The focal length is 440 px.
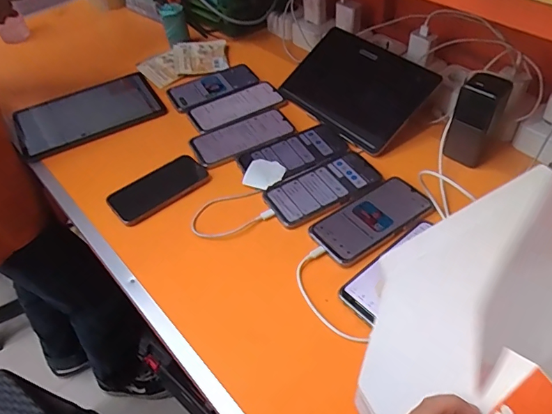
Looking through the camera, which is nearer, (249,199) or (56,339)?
(249,199)

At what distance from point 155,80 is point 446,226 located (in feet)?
2.236

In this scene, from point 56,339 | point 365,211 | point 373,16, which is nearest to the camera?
point 365,211

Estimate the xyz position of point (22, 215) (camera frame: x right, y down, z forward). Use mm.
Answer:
(-445, 14, 775)

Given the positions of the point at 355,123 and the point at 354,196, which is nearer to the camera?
the point at 354,196

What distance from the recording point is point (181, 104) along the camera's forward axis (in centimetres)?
79.8

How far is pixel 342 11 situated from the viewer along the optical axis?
81.9 centimetres

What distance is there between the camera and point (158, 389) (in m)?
1.295

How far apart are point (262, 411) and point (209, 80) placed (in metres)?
0.596

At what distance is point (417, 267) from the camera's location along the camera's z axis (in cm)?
31.6

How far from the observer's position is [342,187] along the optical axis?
0.646 m

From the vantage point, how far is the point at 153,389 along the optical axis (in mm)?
1282

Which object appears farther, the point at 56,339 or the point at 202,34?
the point at 56,339

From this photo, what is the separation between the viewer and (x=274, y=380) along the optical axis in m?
0.715

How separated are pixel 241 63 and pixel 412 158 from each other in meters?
0.403

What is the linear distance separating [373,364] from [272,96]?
59.1 centimetres

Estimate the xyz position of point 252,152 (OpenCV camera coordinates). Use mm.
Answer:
(-37, -86, 703)

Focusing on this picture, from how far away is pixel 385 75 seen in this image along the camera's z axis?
729 millimetres

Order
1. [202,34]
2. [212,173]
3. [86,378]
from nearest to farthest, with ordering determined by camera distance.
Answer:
[212,173] < [202,34] < [86,378]

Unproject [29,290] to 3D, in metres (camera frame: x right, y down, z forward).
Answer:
(-0.577, 0.195, 1.034)

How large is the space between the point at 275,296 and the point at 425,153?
32.5 centimetres

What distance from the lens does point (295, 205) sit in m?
0.627

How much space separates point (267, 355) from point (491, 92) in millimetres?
508
